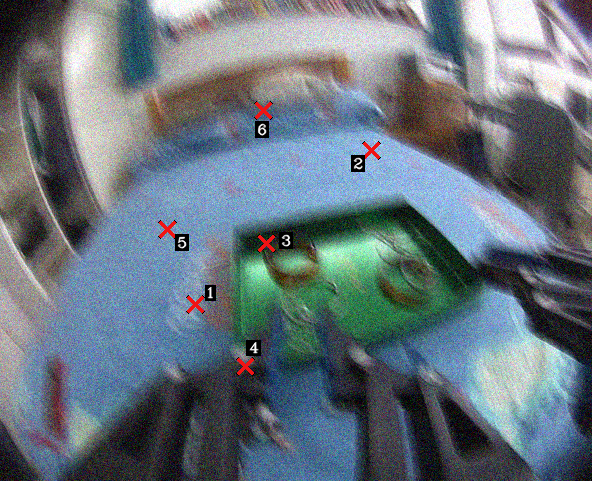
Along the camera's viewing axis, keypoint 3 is 36.2cm out.
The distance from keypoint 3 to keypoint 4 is 29.9cm.
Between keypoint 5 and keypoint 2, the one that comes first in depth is keypoint 5.
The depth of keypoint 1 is 28.4cm.
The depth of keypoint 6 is 105.3cm.
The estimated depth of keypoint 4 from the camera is 7.0cm.
